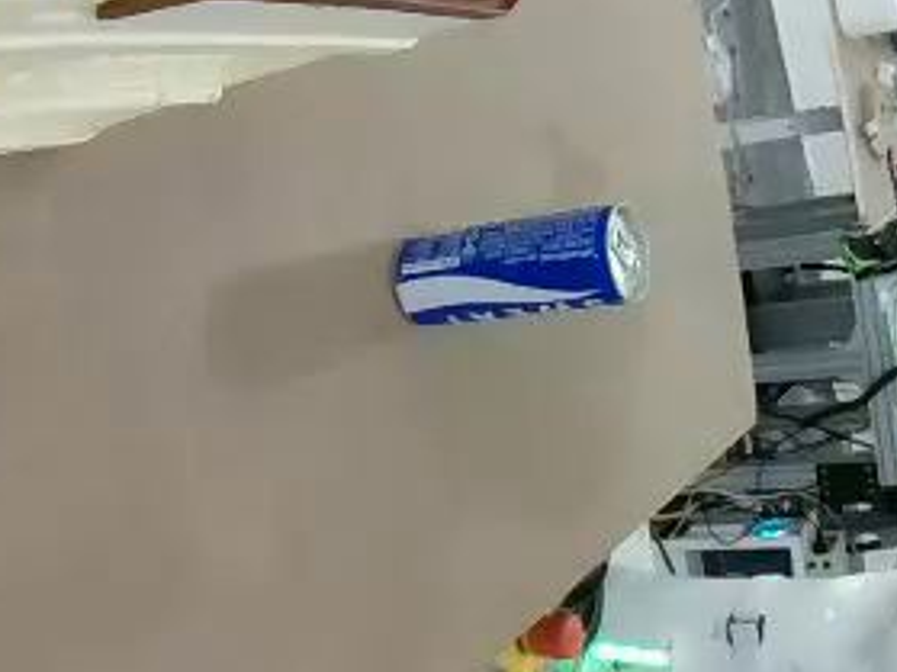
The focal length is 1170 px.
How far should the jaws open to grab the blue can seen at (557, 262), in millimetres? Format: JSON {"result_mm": 49}
